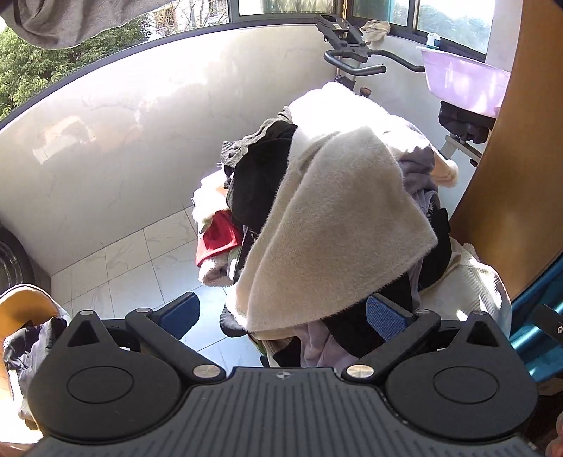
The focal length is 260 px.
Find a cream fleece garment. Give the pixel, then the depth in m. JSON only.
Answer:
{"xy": [334, 229], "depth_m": 0.360}

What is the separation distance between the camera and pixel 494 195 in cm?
46.3

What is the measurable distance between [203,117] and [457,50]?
1.332 m

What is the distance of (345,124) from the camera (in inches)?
17.71

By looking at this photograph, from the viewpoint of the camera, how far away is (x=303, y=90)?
1348 mm

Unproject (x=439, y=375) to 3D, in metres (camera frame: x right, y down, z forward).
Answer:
(0.041, 0.037, 0.051)

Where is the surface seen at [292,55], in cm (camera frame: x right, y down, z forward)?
(5.4, -96.1, 117.5)

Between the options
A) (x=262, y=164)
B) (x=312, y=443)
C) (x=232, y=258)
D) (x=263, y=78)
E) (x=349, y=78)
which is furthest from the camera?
(x=263, y=78)

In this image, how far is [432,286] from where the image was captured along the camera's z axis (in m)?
0.443

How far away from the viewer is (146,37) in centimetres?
85.8

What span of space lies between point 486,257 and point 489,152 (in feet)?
0.915

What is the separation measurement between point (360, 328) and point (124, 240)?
158.4 cm

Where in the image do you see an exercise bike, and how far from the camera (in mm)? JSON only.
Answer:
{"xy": [352, 53], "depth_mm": 873}

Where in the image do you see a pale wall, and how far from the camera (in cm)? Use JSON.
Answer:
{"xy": [123, 141], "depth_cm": 112.1}

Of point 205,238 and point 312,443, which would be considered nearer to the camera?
point 312,443

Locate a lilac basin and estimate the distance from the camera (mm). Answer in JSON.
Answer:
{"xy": [461, 84], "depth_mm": 548}

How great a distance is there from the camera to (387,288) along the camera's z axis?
36.3 centimetres

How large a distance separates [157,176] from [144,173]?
0.272ft

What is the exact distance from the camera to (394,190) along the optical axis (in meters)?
0.364

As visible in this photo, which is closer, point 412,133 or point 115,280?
point 412,133

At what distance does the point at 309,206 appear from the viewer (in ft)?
1.183
